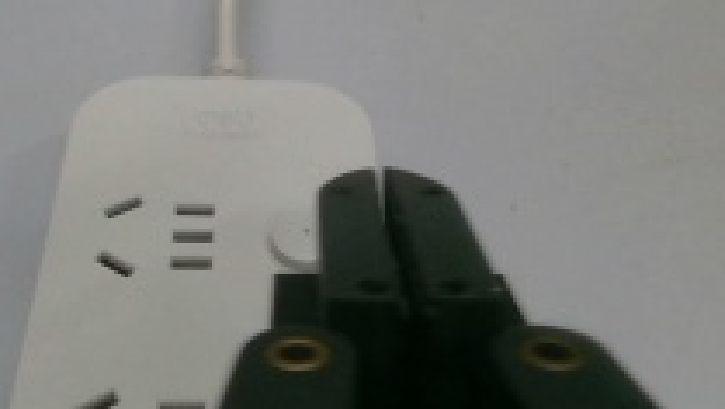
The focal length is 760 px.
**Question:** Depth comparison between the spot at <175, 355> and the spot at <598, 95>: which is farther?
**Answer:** the spot at <598, 95>

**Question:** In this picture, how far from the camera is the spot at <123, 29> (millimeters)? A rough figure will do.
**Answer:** about 225 mm

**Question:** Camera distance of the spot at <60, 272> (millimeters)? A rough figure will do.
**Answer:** about 136 mm

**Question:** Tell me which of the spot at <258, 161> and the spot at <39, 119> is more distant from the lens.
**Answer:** the spot at <39, 119>

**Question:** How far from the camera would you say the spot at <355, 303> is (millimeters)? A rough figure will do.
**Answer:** about 78 mm

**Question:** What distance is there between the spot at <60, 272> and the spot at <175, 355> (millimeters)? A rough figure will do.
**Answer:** about 28 mm

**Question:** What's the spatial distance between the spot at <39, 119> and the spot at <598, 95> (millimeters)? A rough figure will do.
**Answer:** about 164 mm

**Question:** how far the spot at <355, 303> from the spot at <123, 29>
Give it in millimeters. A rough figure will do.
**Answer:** about 176 mm

